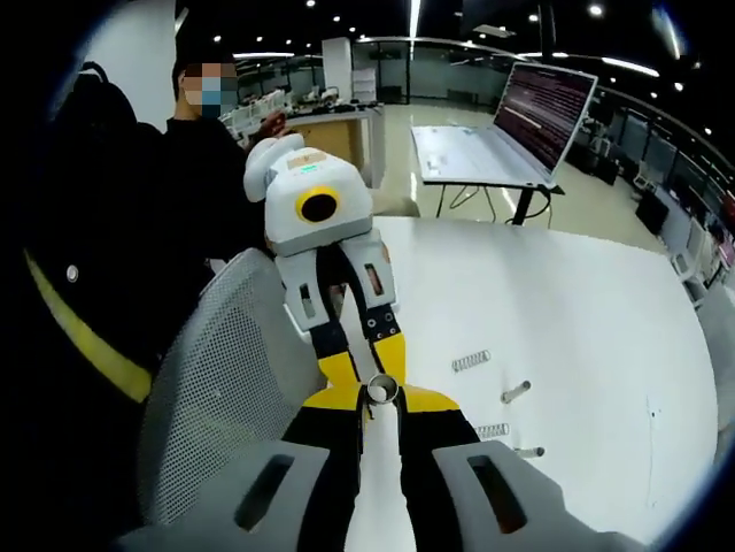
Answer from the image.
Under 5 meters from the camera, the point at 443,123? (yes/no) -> yes
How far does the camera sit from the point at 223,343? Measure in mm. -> about 197 millimeters
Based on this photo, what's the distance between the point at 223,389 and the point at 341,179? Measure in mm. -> about 213 millimeters
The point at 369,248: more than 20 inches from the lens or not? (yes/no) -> no
